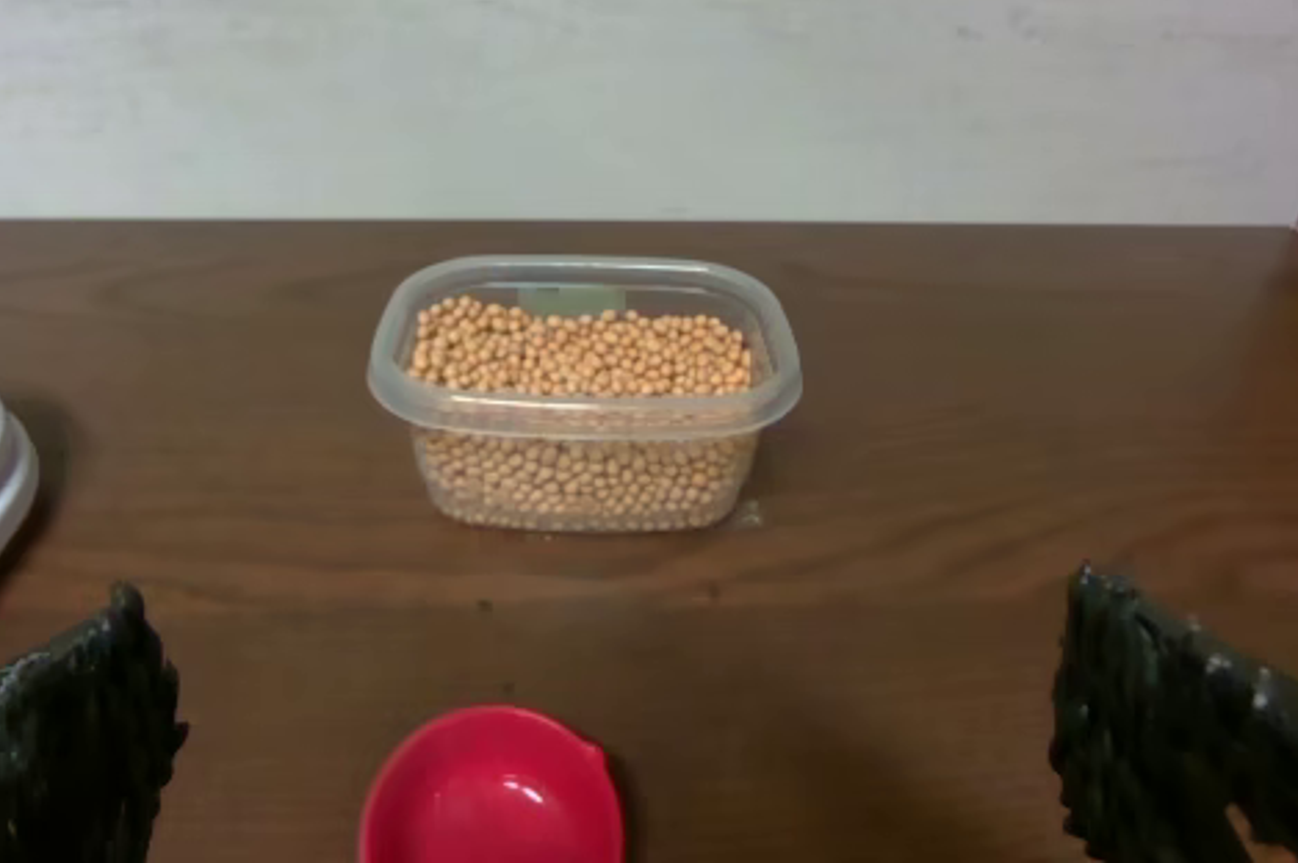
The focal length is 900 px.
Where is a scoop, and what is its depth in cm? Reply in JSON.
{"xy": [488, 792], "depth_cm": 23.9}
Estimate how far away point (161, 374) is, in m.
0.434
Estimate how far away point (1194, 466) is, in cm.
39.7
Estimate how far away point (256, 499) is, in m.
0.360
